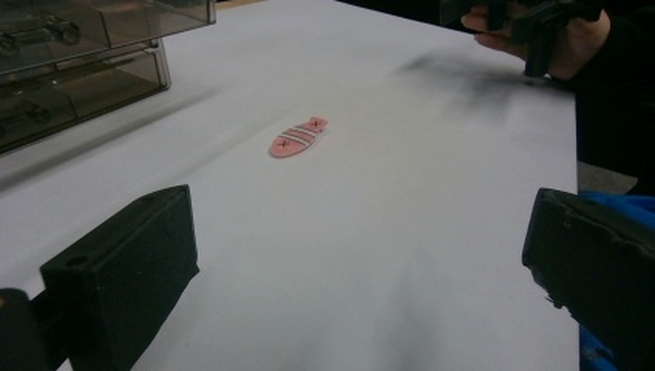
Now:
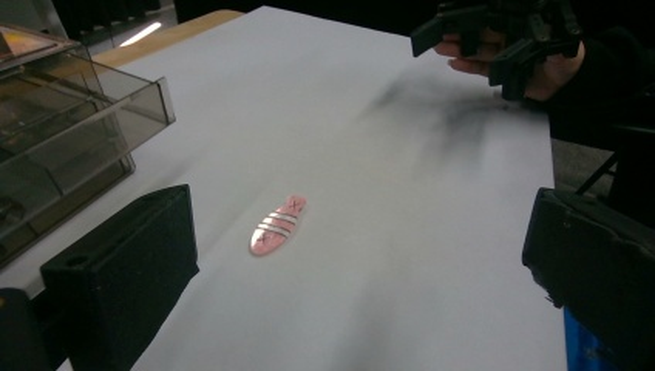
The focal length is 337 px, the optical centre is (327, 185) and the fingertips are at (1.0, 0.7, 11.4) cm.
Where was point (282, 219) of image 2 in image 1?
[303, 132]
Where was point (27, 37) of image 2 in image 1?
out of view
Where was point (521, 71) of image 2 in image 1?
[543, 35]
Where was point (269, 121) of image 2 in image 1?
[300, 68]
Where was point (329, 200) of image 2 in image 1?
[350, 126]
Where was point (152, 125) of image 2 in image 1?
[191, 22]
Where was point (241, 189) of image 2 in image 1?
[268, 110]
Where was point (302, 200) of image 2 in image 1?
[323, 121]
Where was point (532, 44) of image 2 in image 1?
[555, 5]
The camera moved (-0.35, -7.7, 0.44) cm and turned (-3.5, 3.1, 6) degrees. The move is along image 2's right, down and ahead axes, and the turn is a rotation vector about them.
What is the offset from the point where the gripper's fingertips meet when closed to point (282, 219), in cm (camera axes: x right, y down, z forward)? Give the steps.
In image 1: (303, 132)
Lens distortion: small
Corrected for the turn = (303, 132) rotated by (3.5, -3.1, -6) degrees = (278, 114)
Disparity in y = 114 - 219 = -105 px
Pixels from centre = 114 - 185 = -71 px
Depth = (focal length * move down - pixels from centre * move ahead) / disparity = (337 * (-7.7) - (-71) * 0.44) / (-105) = (-2594.9 - (-31.24)) / (-105) = -2563.66 / (-105) = 24.4 cm
Right of the camera = (x - centre x) * depth / focal length = (282 - 327) * 24.4 / 337 = -3.3 cm
Down from the camera = (y - centre y) * depth / focal length = (219 - 185) * 24.4 / 337 = 2.5 cm
From the fingertips = (right, down, depth) - fingertips = (-3.3, 2.5, 24.4) - (1.0, 0.7, 11.4) = (-4.3, 1.8, 13.0) cm
If I closed now, would that point be between the fingertips? no
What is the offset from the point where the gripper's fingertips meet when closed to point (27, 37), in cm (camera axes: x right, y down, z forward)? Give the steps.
In image 1: out of view, so can't triangulate
Depth ≈ 20.9 cm
Right of the camera ≈ -18.8 cm
Down from the camera ≈ -9.3 cm
From the fingertips = (right, down, depth) - fingertips = (-18.8, -9.3, 20.9) - (1.0, 0.7, 11.4) = (-19.8, -10.0, 9.5) cm
If I closed now, would that point be between the fingertips? no
